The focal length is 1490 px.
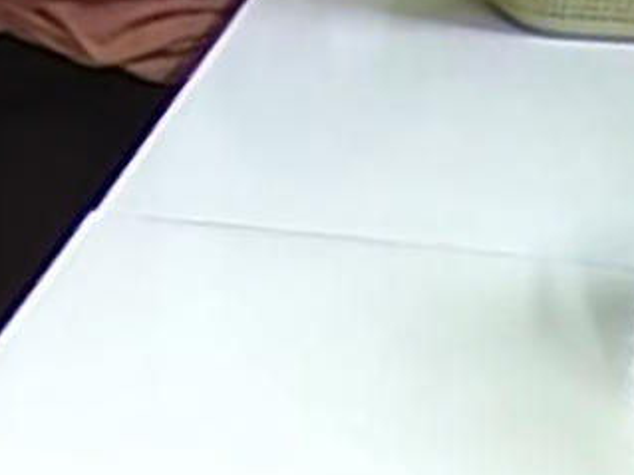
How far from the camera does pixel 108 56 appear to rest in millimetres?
1397

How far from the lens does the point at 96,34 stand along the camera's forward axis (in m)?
1.36

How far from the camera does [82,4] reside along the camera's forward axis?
53.01 inches

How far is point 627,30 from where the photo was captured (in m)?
0.68

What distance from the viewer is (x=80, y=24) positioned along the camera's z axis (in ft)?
4.50

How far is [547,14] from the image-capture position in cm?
69.9
